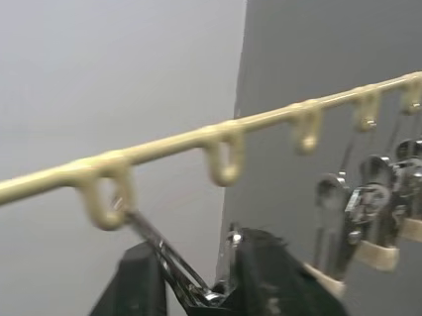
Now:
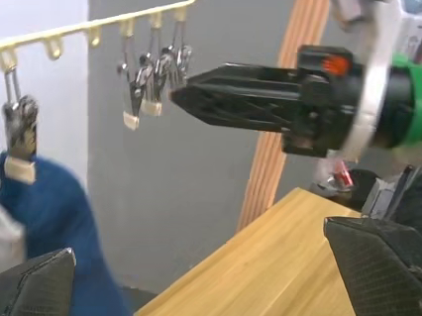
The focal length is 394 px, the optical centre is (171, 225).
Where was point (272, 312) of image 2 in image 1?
out of view
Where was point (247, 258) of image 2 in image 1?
out of view
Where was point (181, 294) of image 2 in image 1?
out of view
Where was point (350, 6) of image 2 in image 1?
out of view
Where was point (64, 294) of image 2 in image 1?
on the gripper
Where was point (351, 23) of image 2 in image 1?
out of view
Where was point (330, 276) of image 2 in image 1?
out of view
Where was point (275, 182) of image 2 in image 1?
out of view
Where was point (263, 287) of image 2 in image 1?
out of view
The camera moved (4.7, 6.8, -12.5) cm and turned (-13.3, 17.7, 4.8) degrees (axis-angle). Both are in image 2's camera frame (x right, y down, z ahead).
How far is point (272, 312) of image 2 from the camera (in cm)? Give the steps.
Match in image 1: out of view, so can't triangulate
Depth by eye ≈ 39.6 cm
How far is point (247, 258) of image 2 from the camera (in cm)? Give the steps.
Match in image 1: out of view, so can't triangulate
Depth by eye ≈ 46.6 cm
